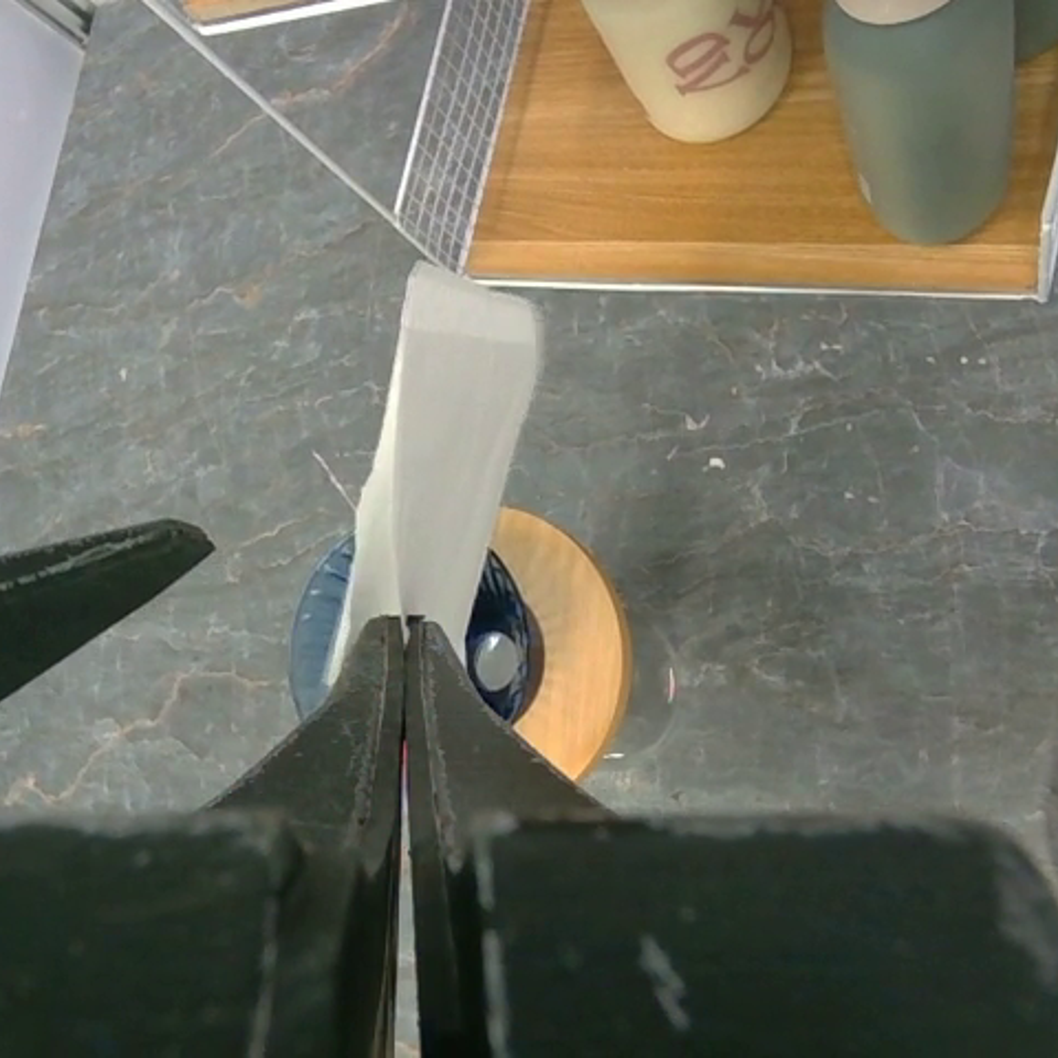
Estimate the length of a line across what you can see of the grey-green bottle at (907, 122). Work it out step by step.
Real size: about 6.1 cm
Edge pixels: (843, 122), (1012, 122)
Size in pixels = 1012 - 843 = 169 px
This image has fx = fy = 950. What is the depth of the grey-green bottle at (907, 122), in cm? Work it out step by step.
Depth = focal length * real size / size in pixels = 950 * 6.1 / 169 = 34.3 cm
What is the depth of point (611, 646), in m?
0.34
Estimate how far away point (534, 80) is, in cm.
56.0
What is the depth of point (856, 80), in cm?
34.3
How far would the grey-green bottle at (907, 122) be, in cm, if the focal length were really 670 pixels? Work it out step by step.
Depth = focal length * real size / size in pixels = 670 * 6.1 / 169 = 24.2 cm
